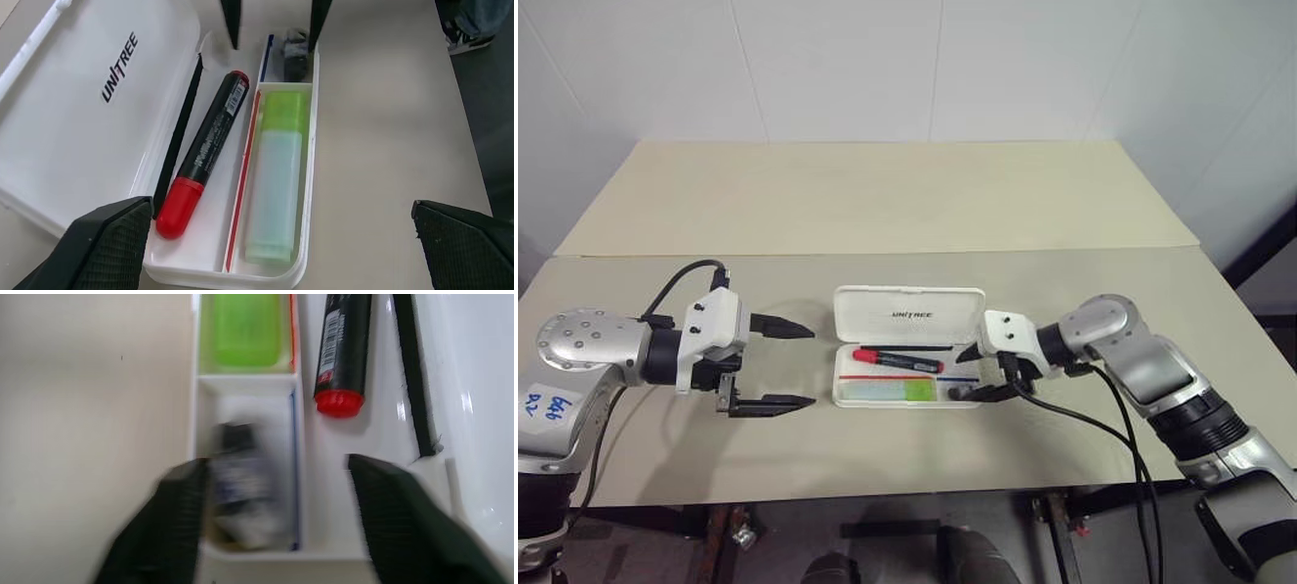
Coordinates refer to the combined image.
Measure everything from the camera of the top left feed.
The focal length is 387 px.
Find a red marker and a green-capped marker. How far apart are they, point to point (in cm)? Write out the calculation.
Red marker: pixel (202, 153), depth ≈ 22.3 cm
Green-capped marker: pixel (274, 175), depth ≈ 21.9 cm
Offset in the image plane ≈ 4.3 cm
Depth offset = 22.3 − 21.9 = 0.4 cm
Distance = √(offset in the image plane² + depth offset²) = √(4.3² + 0.4²) = 4.3 cm
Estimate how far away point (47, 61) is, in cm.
16.0
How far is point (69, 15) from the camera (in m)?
0.17
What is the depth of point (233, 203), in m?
0.22
